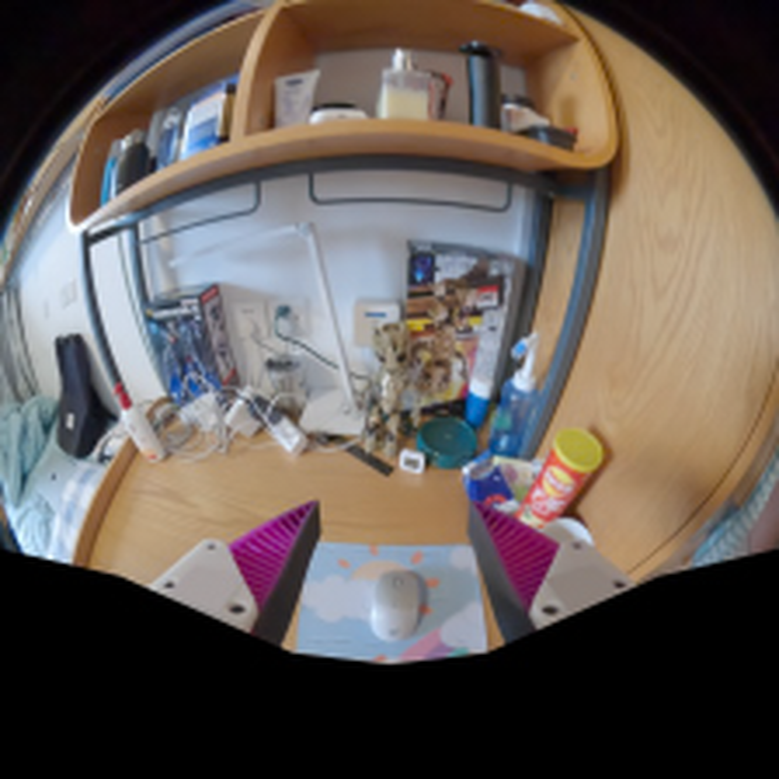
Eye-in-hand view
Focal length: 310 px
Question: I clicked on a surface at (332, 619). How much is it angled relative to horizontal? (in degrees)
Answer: 1

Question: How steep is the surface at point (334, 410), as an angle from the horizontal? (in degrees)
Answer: 2

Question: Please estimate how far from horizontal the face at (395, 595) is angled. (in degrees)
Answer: 16

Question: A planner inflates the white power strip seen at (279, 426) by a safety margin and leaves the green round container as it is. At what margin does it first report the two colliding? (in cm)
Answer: 21.0

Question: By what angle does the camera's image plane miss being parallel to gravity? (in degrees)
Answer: 37

